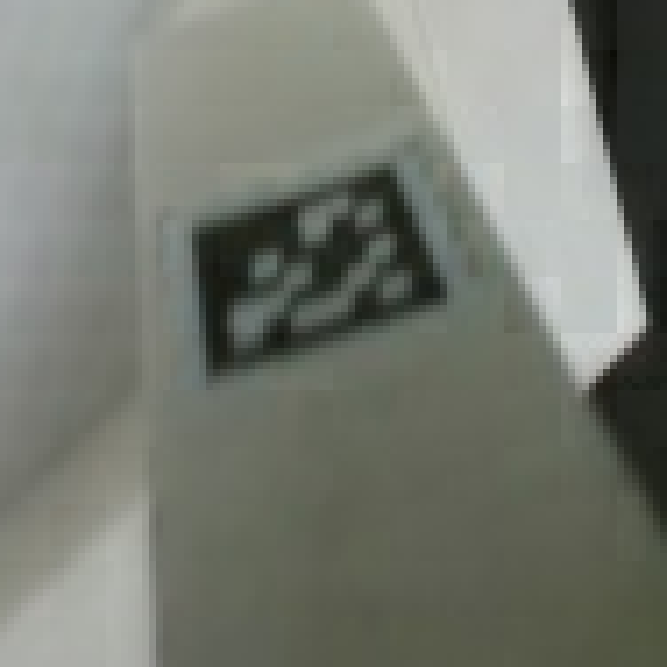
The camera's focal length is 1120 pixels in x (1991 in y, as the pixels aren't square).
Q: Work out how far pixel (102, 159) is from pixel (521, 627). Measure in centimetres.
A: Just about 13 cm.
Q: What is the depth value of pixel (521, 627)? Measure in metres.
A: I'd estimate 0.06 m.
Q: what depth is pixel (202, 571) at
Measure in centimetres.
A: Looks like 7 cm.
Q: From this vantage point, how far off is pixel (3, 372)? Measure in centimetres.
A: About 19 cm.
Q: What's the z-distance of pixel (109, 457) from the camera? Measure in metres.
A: It's 0.18 m away.
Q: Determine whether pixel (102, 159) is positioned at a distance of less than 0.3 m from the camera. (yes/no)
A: yes
